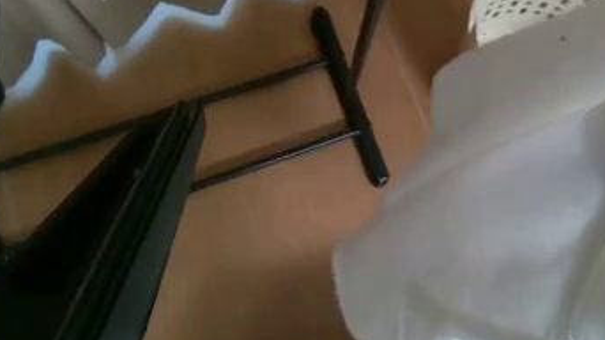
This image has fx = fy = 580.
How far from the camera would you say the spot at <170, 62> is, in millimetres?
1241 mm

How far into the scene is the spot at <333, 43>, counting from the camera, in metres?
1.226 m

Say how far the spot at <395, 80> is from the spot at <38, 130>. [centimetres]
72.8 cm

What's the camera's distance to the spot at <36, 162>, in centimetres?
119.9 cm

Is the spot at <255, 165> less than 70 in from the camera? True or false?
True

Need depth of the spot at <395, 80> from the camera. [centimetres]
124.3 cm

